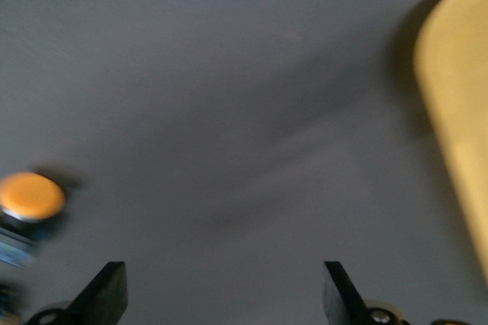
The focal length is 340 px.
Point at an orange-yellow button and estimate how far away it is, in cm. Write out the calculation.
Position in the image: (26, 193)
Edge pixels: (20, 216), (38, 174)
Apparent size = √((38 − 20)² + (216 − 174)²) = 46 px
Real size ≈ 3.4 cm
Distance from the camera = focal length × real size / apparent size = 340 × 3.4 / 46 = 25.1 cm
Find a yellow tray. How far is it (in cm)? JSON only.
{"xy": [466, 41], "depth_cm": 20.6}
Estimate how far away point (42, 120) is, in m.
0.24
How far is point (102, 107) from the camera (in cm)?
23.7
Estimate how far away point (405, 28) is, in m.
0.21
